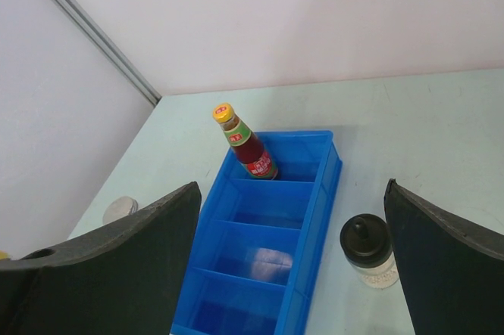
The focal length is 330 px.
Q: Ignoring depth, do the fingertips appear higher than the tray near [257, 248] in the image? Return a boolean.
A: true
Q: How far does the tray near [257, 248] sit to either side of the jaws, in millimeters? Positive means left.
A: 61
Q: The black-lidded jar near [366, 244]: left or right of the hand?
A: right
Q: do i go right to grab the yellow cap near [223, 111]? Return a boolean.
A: false
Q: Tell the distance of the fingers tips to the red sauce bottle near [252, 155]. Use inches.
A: 16.3
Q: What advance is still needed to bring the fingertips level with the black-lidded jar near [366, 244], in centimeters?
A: 7.7
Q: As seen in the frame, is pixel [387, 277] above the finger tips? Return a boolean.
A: false
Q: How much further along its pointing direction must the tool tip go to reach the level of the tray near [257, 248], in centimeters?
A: 14.2
